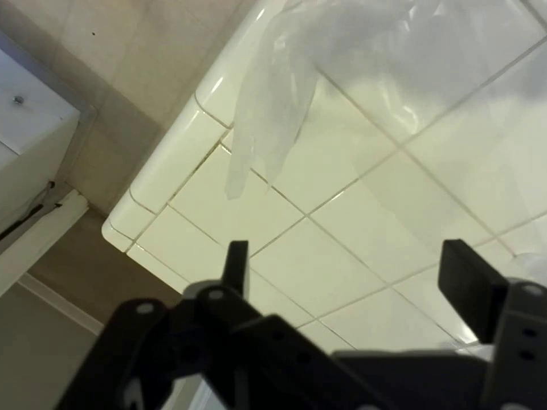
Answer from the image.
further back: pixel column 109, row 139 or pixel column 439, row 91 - Pixel column 109, row 139.
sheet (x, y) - column 273, row 96
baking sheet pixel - Can't see any baking sheet.
